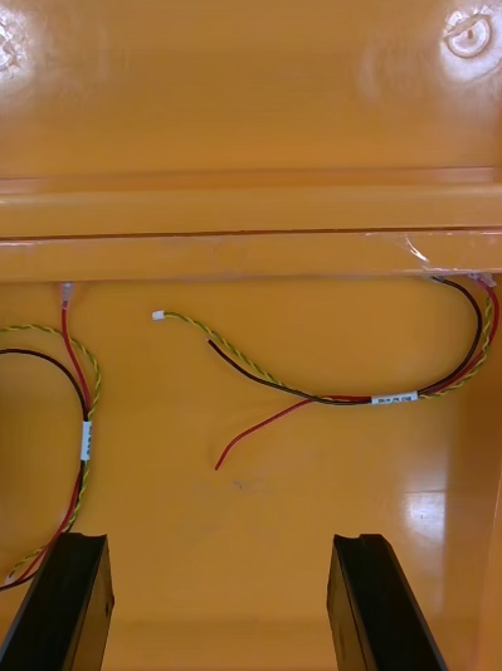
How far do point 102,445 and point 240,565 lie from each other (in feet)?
0.365

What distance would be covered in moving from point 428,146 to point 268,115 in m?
0.075

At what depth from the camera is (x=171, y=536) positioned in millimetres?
292

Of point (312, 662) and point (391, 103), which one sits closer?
point (391, 103)

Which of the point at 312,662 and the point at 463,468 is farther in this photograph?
the point at 312,662

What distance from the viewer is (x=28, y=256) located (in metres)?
0.171

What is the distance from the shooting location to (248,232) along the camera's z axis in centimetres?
17.4

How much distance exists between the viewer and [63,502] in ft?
0.921

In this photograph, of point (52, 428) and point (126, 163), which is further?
point (52, 428)

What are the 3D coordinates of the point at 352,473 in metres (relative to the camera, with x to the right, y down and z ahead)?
(0.056, 0.076, 0.284)

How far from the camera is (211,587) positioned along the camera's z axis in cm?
30.5

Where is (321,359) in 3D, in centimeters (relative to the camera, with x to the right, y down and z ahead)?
(3.6, 1.2, 26.0)

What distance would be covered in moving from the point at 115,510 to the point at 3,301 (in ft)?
0.436

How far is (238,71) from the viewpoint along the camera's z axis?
213 millimetres

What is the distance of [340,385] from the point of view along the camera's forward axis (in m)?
0.266

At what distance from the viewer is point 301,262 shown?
0.582ft

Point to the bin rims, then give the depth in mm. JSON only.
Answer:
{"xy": [233, 234], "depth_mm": 173}

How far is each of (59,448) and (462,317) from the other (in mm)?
223
